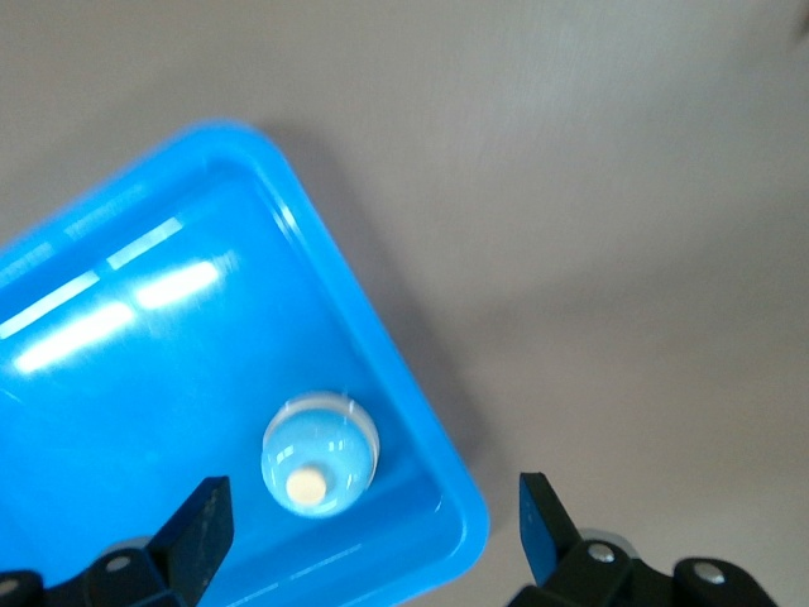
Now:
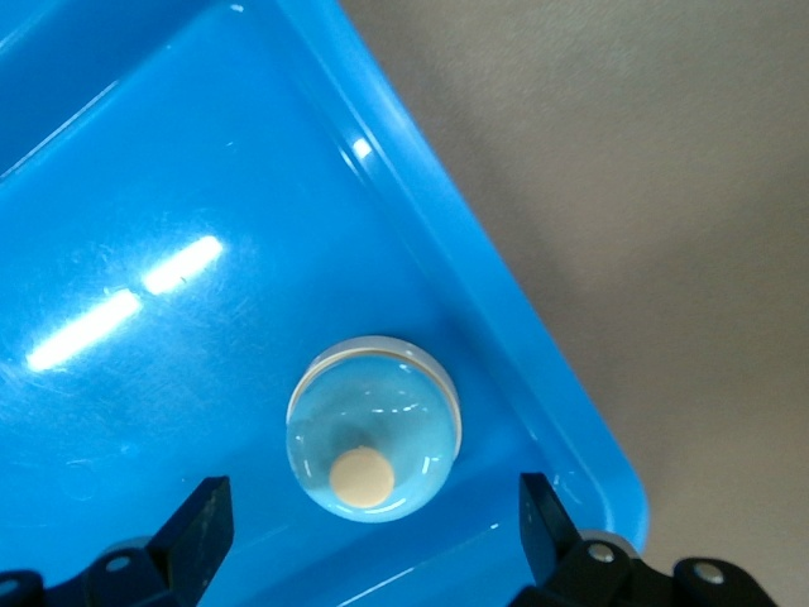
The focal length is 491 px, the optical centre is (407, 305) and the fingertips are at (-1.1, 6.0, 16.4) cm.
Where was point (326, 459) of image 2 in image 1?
[286, 474]
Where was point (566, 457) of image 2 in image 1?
[444, 489]
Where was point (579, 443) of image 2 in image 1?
[445, 481]
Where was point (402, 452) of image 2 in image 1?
[334, 471]
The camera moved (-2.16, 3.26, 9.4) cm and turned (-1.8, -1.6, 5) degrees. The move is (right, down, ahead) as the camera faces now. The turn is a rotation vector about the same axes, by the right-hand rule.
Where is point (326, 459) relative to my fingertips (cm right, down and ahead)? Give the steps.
Match in image 1: (286, 474)
Lens distortion: small, but there's too little parallax to triangulate reliably
Estimated depth ~ 15.7 cm
Right of the camera = (x - centre x) * depth / focal length = (326 - 407) * 15.7 / 491 = -2.6 cm
Down from the camera = (y - centre y) * depth / focal length = (459 - 305) * 15.7 / 491 = 4.9 cm
From the fingertips = (right, down, depth) - fingertips = (-2.6, 4.9, 15.7) - (-1.1, 6.0, 16.4) = (-1.5, -1.1, -0.7) cm
Between the fingers? maybe
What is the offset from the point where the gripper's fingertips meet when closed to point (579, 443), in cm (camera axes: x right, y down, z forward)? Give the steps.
Match in image 1: (445, 481)
Lens distortion: small
Corrected for the turn = (445, 481) rotated by (1.8, 1.6, -5) degrees = (473, 460)
Parallax in x = 473 - 579 = -106 px
Pixels from centre = 473 - 407 = 66 px
Depth = (focal length * move right - pixels from centre * move ahead) / parallax = (491 * (-2.16) - 66 * 9.4) / (-106) = (-1060.56 - 620.4) / (-106) = -1680.96 / (-106) = 15.9 cm
Right of the camera = (x - centre x) * depth / focal length = (579 - 407) * 15.9 / 491 = 5.6 cm
Down from the camera = (y - centre y) * depth / focal length = (443 - 305) * 15.9 / 491 = 4.5 cm
From the fingertips = (right, down, depth) - fingertips = (5.6, 4.5, 15.9) - (-1.1, 6.0, 16.4) = (6.7, -1.5, -0.5) cm
Between the fingers? no
